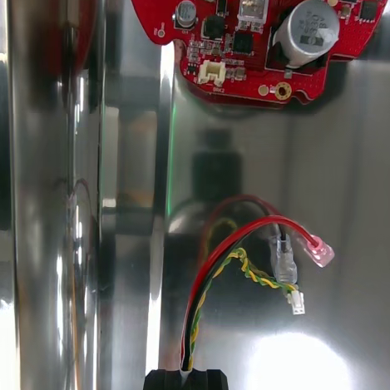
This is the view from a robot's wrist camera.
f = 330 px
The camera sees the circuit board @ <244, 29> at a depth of 11.4 centimetres.
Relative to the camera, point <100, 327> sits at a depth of 14.0 centimetres.
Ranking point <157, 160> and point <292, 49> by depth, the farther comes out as point <157, 160>.
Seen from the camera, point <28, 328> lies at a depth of 12.0 centimetres.
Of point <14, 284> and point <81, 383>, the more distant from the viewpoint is point <81, 383>.
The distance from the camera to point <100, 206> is 13.6 centimetres.
